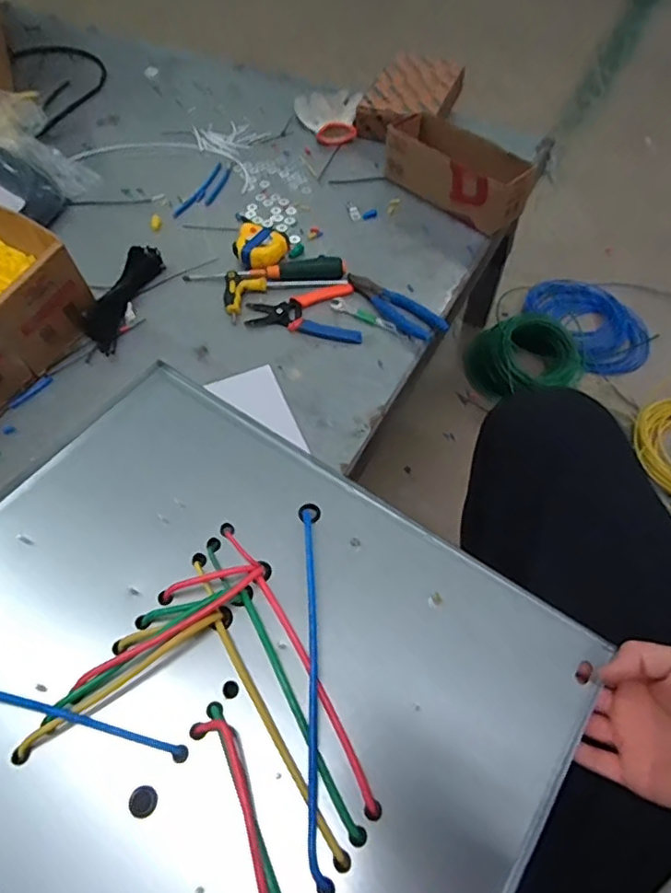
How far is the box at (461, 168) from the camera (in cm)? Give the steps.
Opposite edges: (386, 136), (524, 208)
Actual size ≈ 24.0 cm
Apparent size = sqrt((524 - 386)^2 + (208 - 136)^2) = 156 px
Focal length ≈ 560 px
Depth = focal length * actual size / apparent size = 560 * 24.0 / 156 = 86.2 cm
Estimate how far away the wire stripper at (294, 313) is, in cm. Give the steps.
Opposite edges: (247, 304), (362, 340)
Actual size ≈ 16.2 cm
Apparent size = sqrt((362 - 247)^2 + (340 - 304)^2) = 121 px
Depth = focal length * actual size / apparent size = 560 * 16.2 / 121 = 75.0 cm
